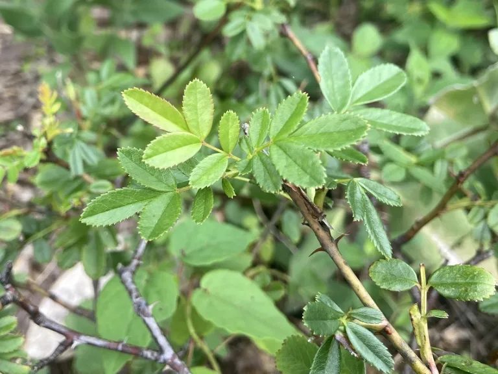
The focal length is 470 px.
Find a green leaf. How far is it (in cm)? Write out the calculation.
Position in the image: (240, 307)
Opposite edges: (201, 284), (288, 336)
Size in pixels = √((288 - 201)² + (336 - 284)²) = 101 px
Actual size ≈ 4.0 cm
Depth = focal length · actual size / size in pixels = 470 · 4.0 / 101 = 18.6 cm
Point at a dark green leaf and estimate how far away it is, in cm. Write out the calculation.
Position in the image: (393, 121)
Opposite edges: (354, 112), (428, 130)
Size in pixels = √((428 - 354)² + (130 - 112)²) = 76 px
Actual size ≈ 2.3 cm
Depth = focal length · actual size / size in pixels = 470 · 2.3 / 76 = 14.2 cm
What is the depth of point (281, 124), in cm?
12.1
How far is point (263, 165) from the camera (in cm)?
12.0
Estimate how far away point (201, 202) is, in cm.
12.3
